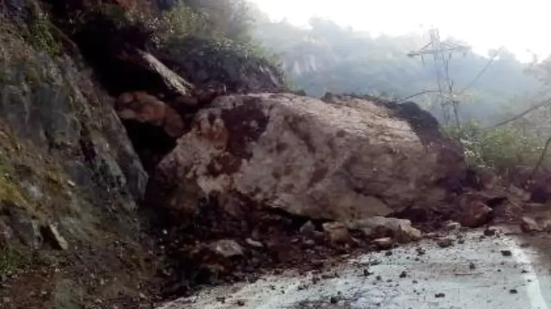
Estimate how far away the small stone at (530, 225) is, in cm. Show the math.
Opposite edges: (519, 225), (540, 225)
Physical span ≈ 30.2 cm
Span in pixels = 540 − 519 = 21 px
Focal length ≈ 630 px
Distance = focal length × physical span ÷ span in pixels = 630 × 30.2 ÷ 21 = 906.0 cm
